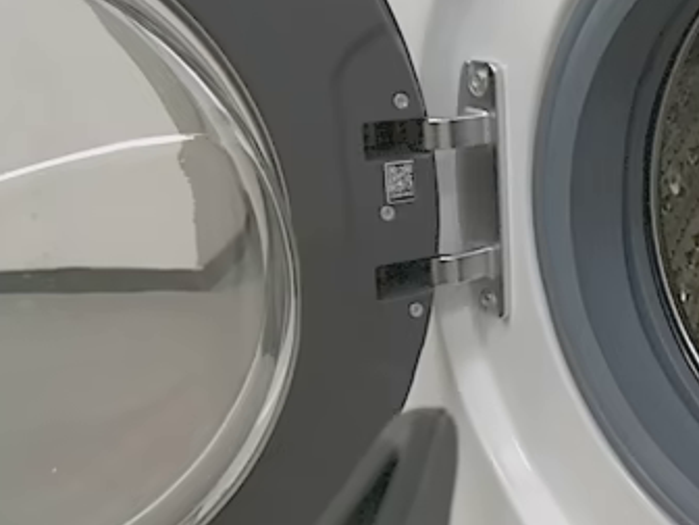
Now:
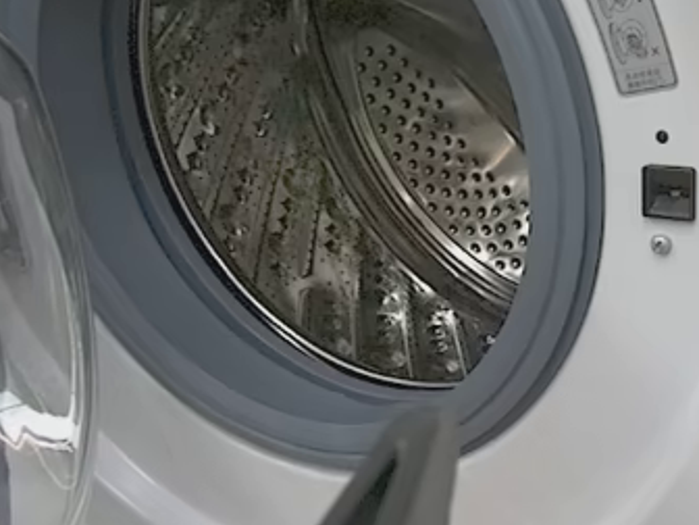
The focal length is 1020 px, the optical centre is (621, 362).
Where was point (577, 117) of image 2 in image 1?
out of view
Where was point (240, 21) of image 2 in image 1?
out of view
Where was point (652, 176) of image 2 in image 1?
out of view
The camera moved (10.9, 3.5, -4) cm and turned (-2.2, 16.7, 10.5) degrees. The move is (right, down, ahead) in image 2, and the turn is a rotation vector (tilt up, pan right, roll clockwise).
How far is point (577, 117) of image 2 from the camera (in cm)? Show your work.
Same point in image 1: out of view, so can't triangulate
Estimated depth ≈ 42.0 cm
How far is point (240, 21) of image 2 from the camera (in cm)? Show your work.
Same point in image 1: out of view, so can't triangulate
Estimated depth ≈ 80.7 cm
